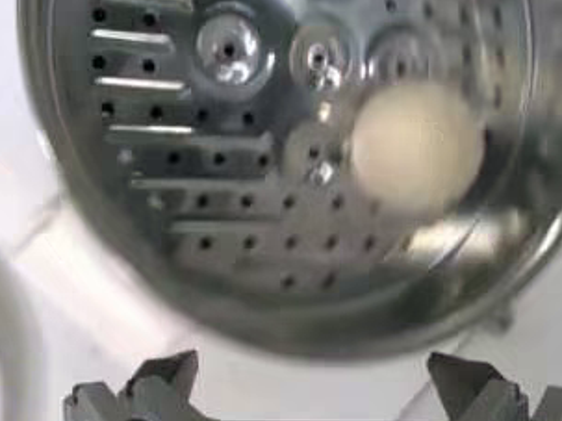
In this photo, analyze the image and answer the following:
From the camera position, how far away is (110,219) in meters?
0.255

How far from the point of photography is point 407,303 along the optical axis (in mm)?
341

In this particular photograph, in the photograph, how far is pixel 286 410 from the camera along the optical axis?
51.9 cm

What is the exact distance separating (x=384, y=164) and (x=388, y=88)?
0.044m

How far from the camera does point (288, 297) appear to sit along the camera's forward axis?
13.94 inches

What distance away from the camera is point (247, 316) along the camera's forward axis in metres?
0.284

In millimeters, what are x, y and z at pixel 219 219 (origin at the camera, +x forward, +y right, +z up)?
(338, -34, -5)

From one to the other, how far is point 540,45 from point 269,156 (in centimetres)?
17.8

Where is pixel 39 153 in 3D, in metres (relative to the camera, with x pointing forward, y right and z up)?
(0.441, -0.174, 0.041)

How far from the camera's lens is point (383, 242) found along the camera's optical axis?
364mm

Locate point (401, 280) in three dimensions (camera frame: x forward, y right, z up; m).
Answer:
(0.364, 0.073, -0.043)

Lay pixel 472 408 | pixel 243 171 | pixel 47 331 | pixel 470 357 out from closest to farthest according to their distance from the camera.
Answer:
pixel 472 408 < pixel 243 171 < pixel 47 331 < pixel 470 357

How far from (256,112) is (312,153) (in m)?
0.039

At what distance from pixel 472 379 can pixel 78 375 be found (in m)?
0.356

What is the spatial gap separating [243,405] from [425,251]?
0.755 feet

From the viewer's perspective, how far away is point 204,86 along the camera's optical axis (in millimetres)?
326

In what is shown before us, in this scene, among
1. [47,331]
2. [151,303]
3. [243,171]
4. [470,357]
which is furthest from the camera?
[470,357]

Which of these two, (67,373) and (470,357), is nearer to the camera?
(67,373)

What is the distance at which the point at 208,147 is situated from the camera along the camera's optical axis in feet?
1.087

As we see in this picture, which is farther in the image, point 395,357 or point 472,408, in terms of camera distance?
point 395,357

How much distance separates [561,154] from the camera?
0.329 m

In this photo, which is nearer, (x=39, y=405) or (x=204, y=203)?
(x=204, y=203)

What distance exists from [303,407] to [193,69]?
0.323 metres
